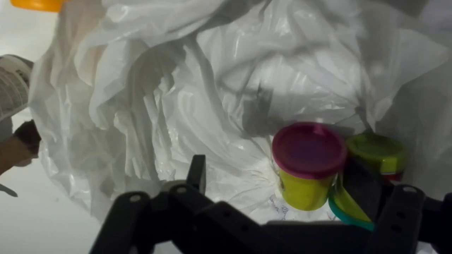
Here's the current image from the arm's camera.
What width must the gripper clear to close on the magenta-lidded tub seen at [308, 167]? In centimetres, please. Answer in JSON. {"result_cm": 5}
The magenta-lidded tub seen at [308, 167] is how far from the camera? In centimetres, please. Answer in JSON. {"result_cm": 17}
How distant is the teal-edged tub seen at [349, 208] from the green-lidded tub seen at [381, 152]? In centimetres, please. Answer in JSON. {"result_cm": 5}
